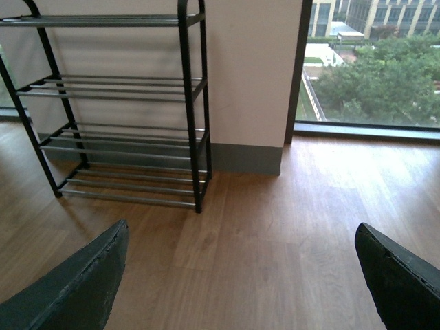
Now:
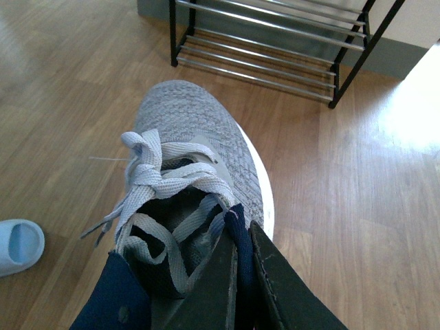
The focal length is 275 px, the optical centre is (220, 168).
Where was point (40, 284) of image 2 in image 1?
out of view
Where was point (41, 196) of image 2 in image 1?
hidden
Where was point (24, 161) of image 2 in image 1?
hidden
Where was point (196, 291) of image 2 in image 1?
on the gripper
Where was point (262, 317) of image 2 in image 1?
on the gripper
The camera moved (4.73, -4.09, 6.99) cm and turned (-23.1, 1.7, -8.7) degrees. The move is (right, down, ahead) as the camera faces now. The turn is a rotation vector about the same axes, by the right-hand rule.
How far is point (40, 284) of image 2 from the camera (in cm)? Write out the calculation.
Match in image 1: out of view, so can't triangulate
Depth ≈ 50.4 cm
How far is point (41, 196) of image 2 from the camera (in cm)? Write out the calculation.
Match in image 1: hidden, so can't triangulate
Depth ≈ 58.8 cm
